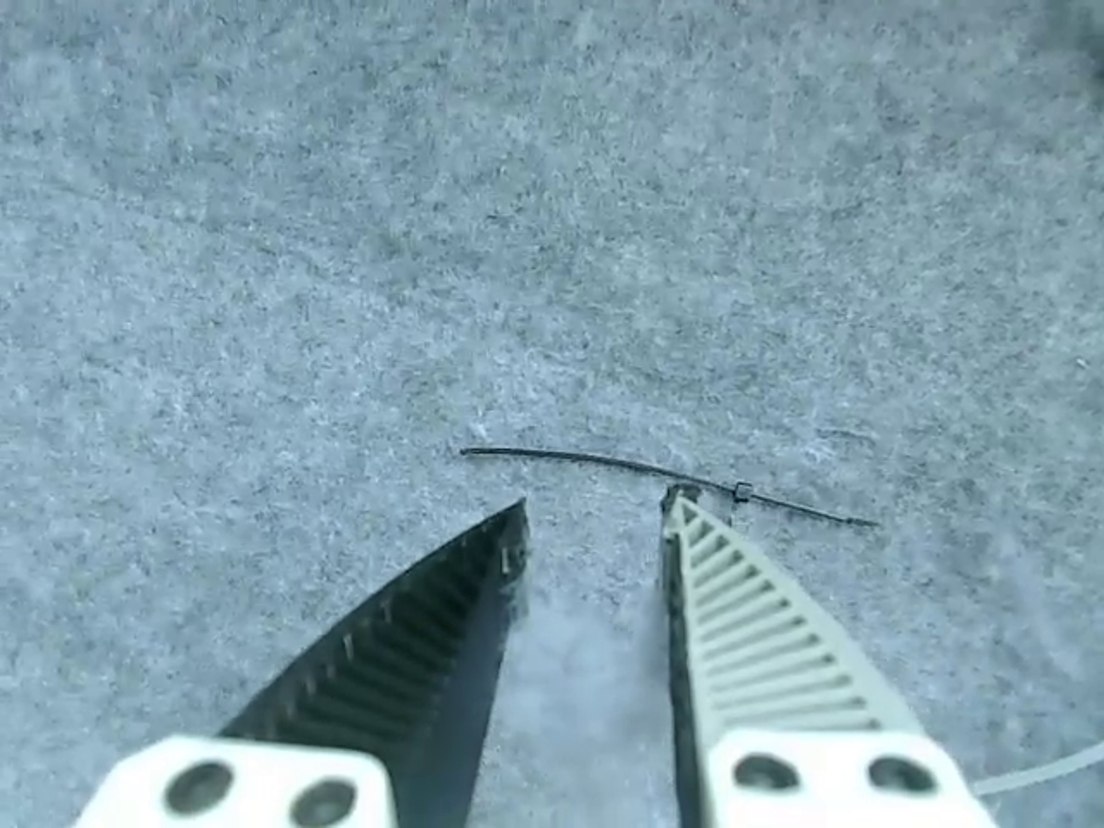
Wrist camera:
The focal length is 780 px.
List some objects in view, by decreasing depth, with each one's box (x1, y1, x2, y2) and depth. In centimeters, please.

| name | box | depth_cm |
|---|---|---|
| black zip tie | [459, 447, 880, 528] | 20.4 |
| white cable | [971, 742, 1104, 797] | 20.1 |

